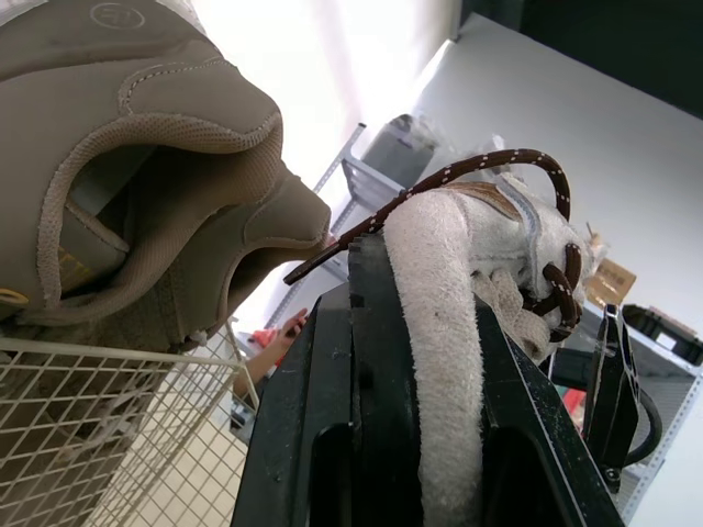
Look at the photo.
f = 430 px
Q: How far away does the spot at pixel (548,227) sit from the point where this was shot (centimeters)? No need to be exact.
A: approx. 11 centimeters
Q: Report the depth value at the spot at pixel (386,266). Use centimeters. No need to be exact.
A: approx. 9 centimeters
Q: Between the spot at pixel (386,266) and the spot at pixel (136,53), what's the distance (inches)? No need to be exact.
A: approx. 4 inches
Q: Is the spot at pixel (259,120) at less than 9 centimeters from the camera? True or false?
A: false
